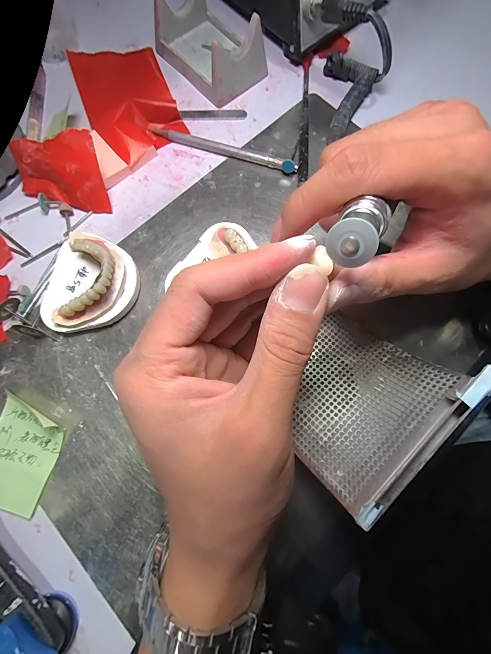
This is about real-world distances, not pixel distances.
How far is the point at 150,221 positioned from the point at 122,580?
0.854 ft

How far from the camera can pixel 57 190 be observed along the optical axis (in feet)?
0.777

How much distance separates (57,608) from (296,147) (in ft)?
1.235

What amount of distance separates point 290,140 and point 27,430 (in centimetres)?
32.0

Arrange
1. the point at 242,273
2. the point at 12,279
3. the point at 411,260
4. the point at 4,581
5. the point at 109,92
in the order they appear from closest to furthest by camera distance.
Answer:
1. the point at 242,273
2. the point at 411,260
3. the point at 4,581
4. the point at 12,279
5. the point at 109,92

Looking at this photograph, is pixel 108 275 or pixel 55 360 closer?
pixel 108 275

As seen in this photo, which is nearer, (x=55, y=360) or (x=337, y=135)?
(x=55, y=360)

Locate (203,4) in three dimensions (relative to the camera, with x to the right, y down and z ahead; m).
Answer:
(-0.041, -0.315, 0.274)

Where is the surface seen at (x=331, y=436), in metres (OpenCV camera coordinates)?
(0.052, 0.067, 0.172)

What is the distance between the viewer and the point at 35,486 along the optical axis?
0.192m

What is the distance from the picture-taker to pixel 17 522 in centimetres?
18.8

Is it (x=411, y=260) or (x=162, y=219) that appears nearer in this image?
(x=411, y=260)

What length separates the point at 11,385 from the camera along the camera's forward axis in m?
0.209

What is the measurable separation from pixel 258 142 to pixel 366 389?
234mm

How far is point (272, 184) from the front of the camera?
0.817 ft

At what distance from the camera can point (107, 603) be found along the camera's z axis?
0.178 m

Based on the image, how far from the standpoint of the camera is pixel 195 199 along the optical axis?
24.5 centimetres

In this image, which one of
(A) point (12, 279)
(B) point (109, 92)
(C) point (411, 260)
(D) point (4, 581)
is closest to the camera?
(C) point (411, 260)

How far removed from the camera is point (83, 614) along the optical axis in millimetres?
176

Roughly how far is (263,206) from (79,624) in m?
0.319

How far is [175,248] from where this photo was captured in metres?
0.233

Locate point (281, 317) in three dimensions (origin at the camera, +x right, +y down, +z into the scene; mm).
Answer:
(13, -3, 99)

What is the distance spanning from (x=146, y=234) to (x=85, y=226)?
5.3 cm
